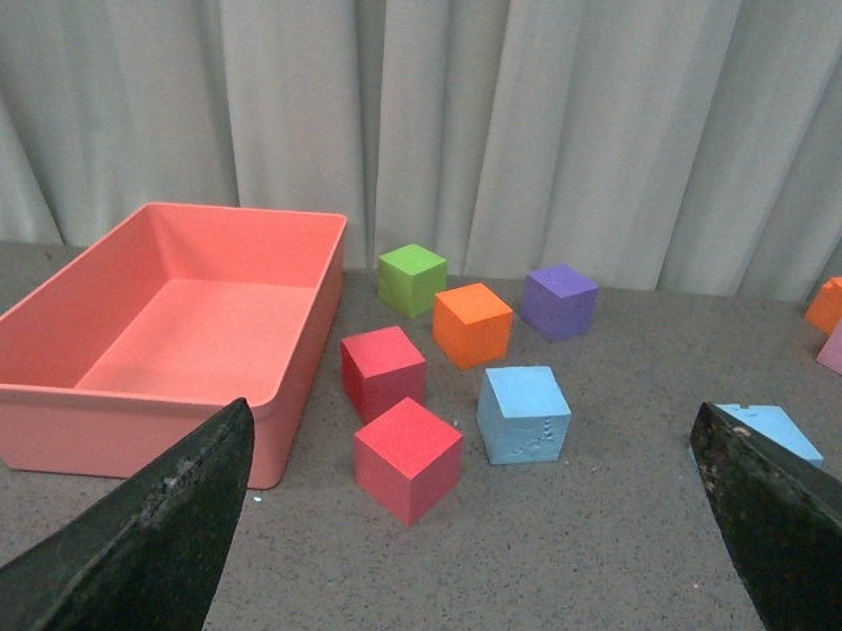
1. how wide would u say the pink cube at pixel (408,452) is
About 8.2 cm across.
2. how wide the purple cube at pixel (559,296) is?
I'd estimate 8.1 cm.
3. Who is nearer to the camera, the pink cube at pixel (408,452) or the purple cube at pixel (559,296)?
The pink cube is nearer.
